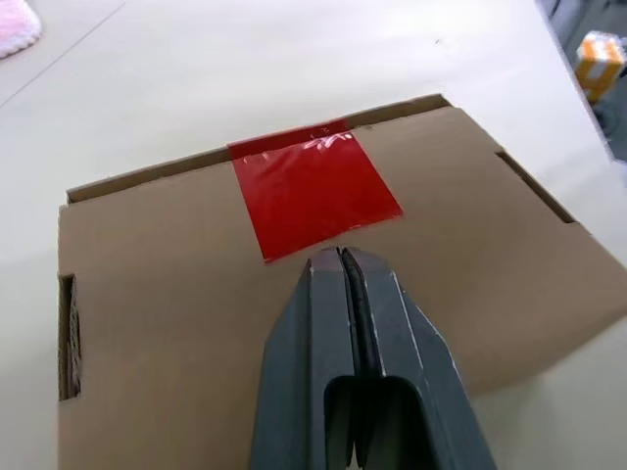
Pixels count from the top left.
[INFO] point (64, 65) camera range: 29.3cm.
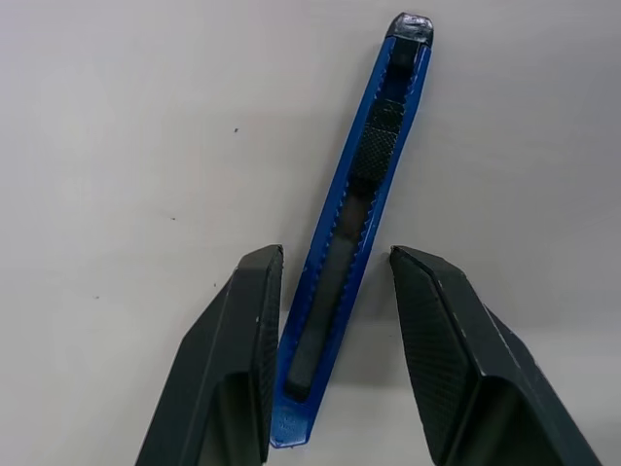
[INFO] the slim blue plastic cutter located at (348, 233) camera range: 10.3cm.
